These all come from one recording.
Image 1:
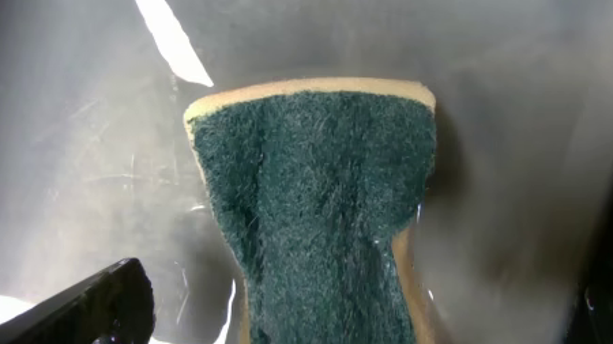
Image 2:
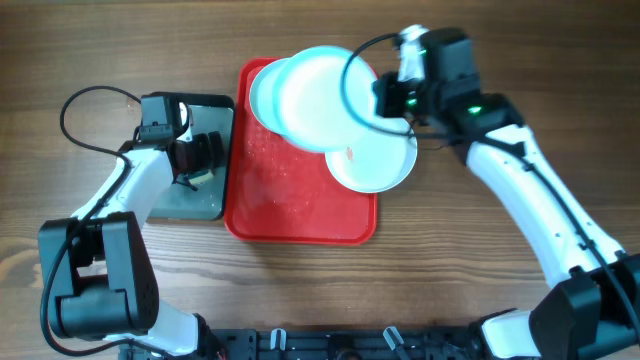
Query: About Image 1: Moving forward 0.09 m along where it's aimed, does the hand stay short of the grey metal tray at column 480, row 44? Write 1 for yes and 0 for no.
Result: 0
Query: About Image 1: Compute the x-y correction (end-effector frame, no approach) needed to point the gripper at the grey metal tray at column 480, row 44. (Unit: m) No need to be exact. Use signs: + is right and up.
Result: [0.03, 0.04]
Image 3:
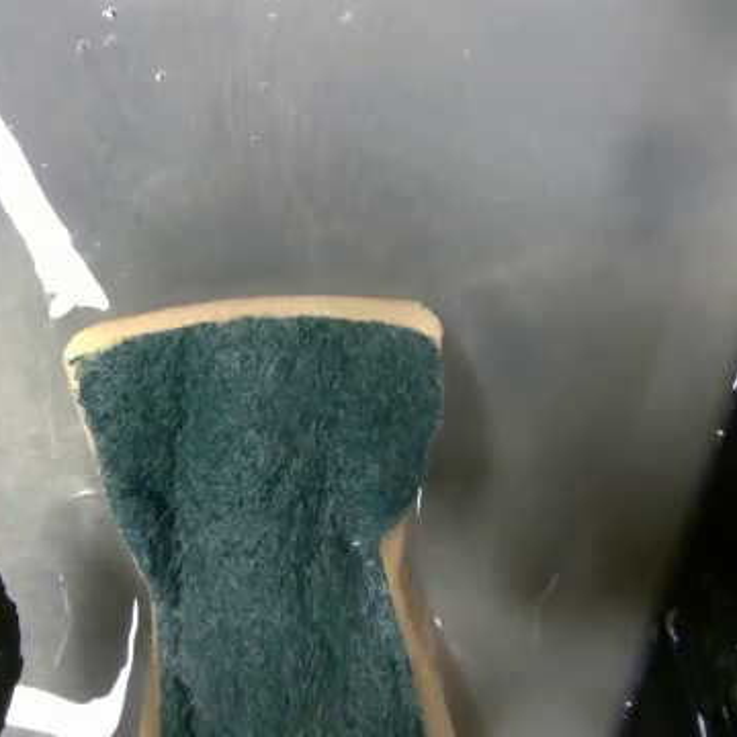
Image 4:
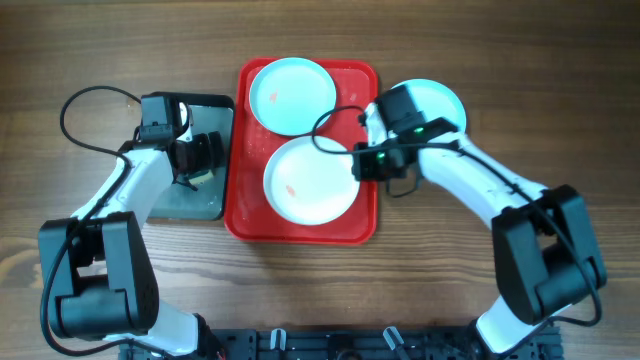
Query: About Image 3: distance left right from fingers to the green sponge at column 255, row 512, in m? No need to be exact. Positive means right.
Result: -0.01
